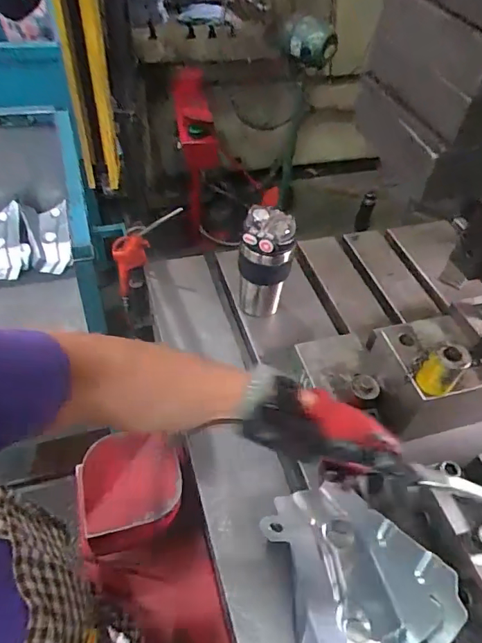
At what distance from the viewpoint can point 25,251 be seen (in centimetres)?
120.3

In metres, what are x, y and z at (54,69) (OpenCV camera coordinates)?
(-0.471, -0.635, 1.172)

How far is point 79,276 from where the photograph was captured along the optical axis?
4.035 ft

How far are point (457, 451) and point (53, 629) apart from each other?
53.7cm

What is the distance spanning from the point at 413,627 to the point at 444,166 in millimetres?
452

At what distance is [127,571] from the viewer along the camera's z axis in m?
0.571

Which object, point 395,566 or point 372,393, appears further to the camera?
point 372,393

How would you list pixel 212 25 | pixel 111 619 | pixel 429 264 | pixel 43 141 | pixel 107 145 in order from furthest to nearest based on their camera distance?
1. pixel 212 25
2. pixel 43 141
3. pixel 429 264
4. pixel 107 145
5. pixel 111 619

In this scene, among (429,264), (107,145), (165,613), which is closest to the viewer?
(165,613)

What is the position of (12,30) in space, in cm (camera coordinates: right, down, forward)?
(-84.2, -107.1, 170.9)

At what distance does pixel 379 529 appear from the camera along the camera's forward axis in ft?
1.643

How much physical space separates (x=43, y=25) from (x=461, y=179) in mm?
1842

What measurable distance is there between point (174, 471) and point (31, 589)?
0.337 metres

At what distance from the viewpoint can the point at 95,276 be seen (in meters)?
1.237

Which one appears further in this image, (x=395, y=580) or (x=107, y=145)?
(x=107, y=145)

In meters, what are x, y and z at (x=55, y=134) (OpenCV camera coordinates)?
(-0.449, -0.451, 1.121)

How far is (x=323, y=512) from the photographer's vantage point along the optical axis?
1.771 feet

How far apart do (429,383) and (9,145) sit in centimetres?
114.4

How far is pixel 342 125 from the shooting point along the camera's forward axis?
2.047 meters

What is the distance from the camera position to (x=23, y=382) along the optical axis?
0.333 meters

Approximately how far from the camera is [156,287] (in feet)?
2.620

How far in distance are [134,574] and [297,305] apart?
0.459 meters

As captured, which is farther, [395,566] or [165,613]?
[165,613]
